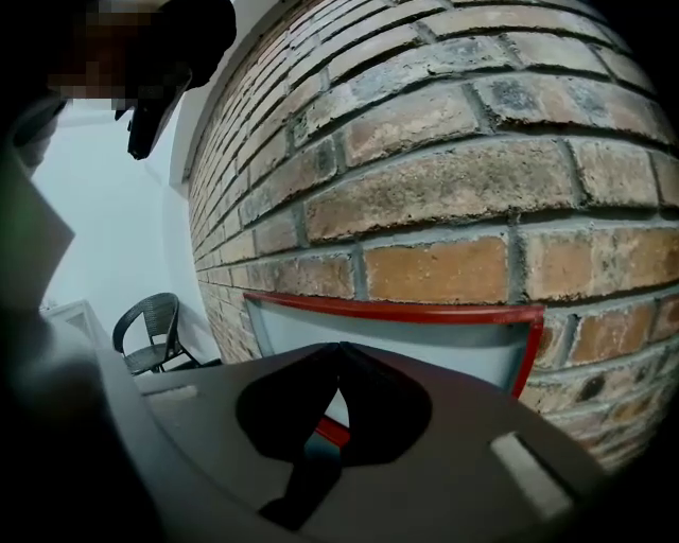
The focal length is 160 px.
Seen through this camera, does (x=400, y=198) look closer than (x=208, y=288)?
Yes

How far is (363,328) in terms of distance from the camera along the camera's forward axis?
148 millimetres

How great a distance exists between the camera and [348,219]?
14.2 centimetres

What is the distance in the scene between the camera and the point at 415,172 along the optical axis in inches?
3.99

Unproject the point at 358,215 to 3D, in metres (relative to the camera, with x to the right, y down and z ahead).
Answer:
(0.015, -0.045, 0.135)

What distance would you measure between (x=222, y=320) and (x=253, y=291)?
46.6 centimetres

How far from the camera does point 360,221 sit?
0.443 feet

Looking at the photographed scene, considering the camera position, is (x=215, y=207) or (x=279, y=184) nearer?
(x=279, y=184)

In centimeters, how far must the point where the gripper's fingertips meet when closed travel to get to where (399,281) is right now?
7.1

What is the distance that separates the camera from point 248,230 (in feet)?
0.86

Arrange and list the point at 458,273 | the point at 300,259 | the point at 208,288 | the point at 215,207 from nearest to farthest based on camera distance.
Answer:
the point at 458,273 → the point at 300,259 → the point at 215,207 → the point at 208,288

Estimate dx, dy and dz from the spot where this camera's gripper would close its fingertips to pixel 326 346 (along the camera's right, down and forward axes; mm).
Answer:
(-3, 0, -7)

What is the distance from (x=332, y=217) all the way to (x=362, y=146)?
0.07 m

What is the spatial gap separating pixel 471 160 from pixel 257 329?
40.2 centimetres

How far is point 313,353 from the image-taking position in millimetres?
86

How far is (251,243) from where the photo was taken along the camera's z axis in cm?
26.1

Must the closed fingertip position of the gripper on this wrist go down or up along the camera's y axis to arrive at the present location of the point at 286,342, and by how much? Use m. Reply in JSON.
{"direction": "down", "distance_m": 0.074}

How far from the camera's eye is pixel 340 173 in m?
0.14

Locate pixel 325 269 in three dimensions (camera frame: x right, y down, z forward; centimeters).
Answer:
(-1.6, 0.3, 16.9)

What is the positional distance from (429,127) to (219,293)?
68.1 centimetres

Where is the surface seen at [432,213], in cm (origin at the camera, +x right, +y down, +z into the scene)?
(6.5, -3.8, 10.1)

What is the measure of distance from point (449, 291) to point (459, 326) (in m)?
0.03

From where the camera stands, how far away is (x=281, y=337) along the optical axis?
0.26 metres

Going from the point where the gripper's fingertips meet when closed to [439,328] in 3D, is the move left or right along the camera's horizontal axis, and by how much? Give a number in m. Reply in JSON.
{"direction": "right", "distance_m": 0.082}

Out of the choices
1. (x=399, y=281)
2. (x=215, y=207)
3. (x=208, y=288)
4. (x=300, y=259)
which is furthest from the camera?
(x=208, y=288)

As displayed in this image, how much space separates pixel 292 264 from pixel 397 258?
13.2 cm

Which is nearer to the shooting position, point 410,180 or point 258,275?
point 410,180
